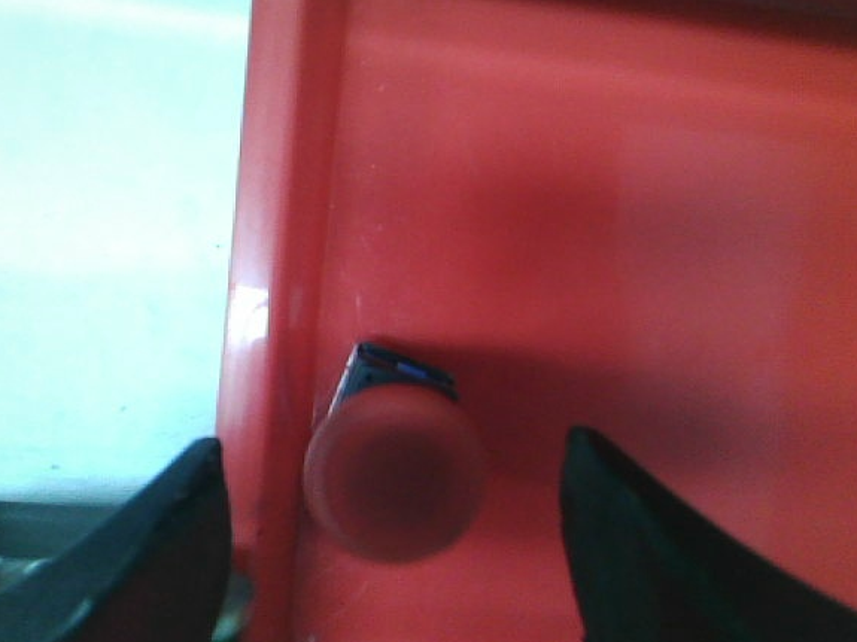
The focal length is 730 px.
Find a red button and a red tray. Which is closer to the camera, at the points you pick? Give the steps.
Red button: pixel (395, 483), depth ≈ 14.4 cm
Red tray: pixel (637, 218), depth ≈ 22.3 cm
Compare the depths: 14.4 < 22.3
Answer: red button
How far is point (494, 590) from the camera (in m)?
0.23
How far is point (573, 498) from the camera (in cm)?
10.9
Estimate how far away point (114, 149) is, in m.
0.21
